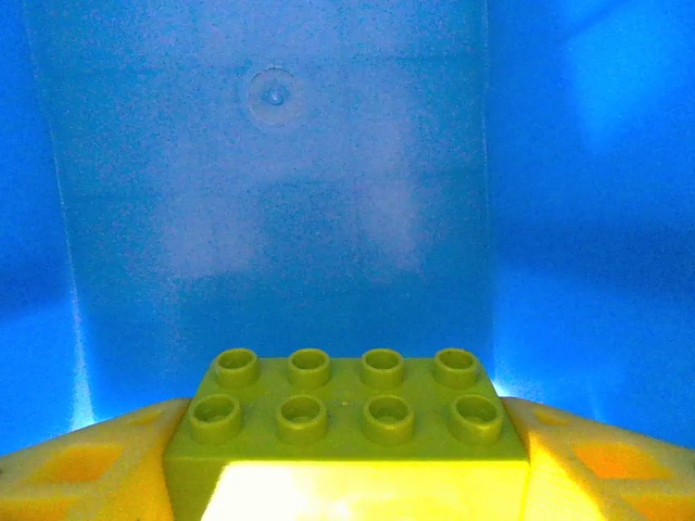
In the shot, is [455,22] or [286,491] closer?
[286,491]

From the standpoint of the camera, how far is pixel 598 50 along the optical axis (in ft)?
0.27

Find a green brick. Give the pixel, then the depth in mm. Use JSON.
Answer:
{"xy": [348, 418], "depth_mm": 81}

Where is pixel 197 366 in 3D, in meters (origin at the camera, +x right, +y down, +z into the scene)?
(-0.043, 0.031, 0.127)

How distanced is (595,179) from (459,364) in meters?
0.05

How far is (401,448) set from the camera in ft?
0.24

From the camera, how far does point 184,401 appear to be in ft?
0.29

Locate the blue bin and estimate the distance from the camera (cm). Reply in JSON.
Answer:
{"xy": [272, 195], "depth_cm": 12.3}

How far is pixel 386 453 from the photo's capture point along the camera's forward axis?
0.241 feet

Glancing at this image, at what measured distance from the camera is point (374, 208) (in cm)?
12.7

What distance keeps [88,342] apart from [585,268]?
0.433 ft

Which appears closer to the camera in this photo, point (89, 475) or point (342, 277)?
point (89, 475)

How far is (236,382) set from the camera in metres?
0.09

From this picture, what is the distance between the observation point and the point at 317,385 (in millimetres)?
89

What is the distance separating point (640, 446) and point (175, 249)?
11.5 cm

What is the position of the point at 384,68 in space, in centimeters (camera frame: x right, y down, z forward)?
(1.3, -5.5, 12.1)

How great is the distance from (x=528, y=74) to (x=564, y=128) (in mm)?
21

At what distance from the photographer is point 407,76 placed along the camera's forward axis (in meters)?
0.12
